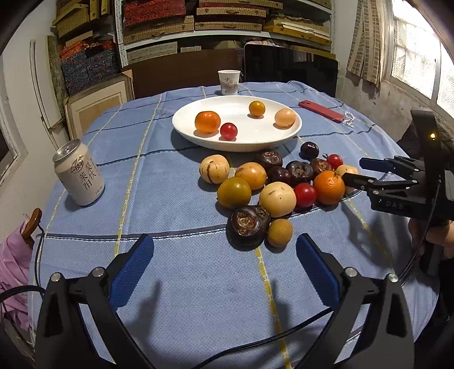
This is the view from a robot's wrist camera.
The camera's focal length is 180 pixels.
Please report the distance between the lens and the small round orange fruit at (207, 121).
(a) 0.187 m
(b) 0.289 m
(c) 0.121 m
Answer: b
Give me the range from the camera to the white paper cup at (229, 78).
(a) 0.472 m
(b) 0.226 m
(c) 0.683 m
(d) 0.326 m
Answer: a
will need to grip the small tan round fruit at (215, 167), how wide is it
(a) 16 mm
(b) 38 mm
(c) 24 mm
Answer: b
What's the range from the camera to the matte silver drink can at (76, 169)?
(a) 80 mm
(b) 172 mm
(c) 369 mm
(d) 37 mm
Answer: b
